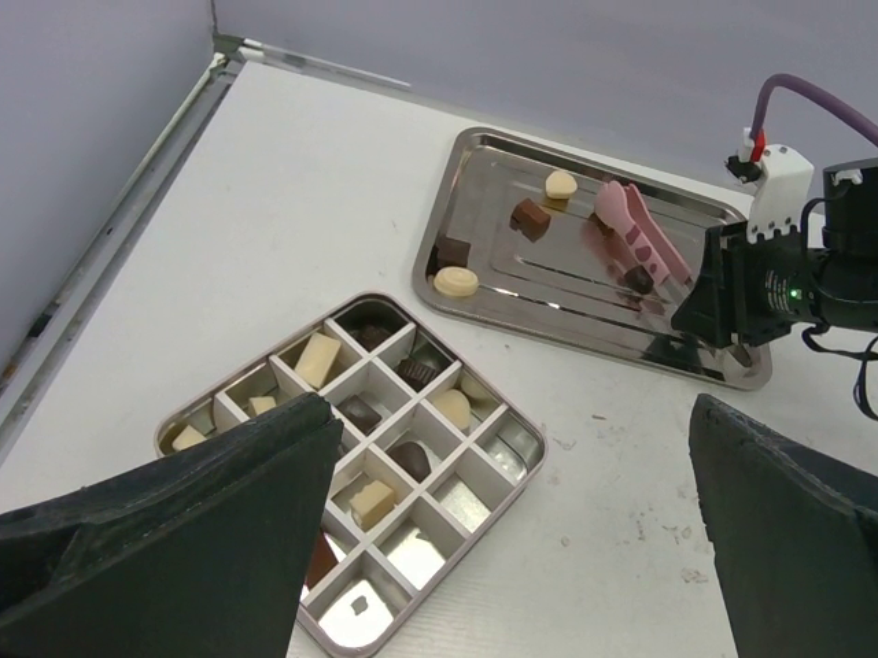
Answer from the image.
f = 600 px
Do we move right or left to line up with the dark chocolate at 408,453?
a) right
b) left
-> b) left
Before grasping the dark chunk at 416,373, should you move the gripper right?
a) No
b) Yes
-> a) No
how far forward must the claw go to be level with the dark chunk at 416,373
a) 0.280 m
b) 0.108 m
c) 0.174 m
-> c) 0.174 m
